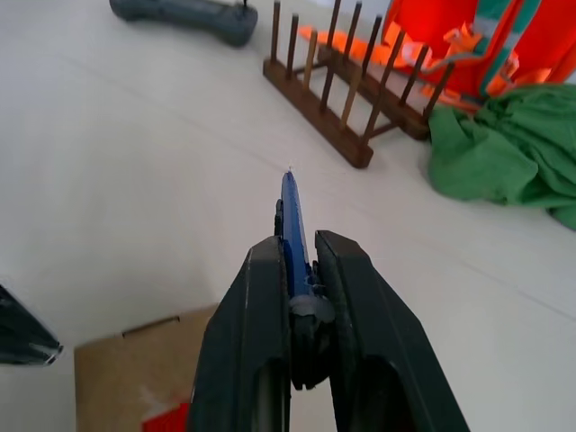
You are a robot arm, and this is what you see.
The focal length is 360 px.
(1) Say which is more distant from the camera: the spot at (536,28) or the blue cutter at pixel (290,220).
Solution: Depth comparison of the spot at (536,28) and the blue cutter at pixel (290,220): the farther is the spot at (536,28).
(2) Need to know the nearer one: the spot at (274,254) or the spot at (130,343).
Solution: The nearer to the camera, of the spot at (274,254) and the spot at (130,343), is the spot at (274,254).
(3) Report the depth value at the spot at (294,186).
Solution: The spot at (294,186) lies at roughly 12.0 cm from the camera.
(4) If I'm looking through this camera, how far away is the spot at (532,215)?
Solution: The distance from the camera to the spot at (532,215) is 39.6 cm.
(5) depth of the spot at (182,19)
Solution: In camera coordinates, the spot at (182,19) has a depth of 50.8 cm.
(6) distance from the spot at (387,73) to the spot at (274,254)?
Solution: Straight-line distance, the spot at (387,73) to the spot at (274,254): 43.5 cm.
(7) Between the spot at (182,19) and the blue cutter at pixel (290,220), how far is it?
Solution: A straight line from the blue cutter at pixel (290,220) to the spot at (182,19) would be 52.1 cm long.
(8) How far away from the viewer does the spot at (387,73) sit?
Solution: The depth at the spot at (387,73) is 44.7 cm.
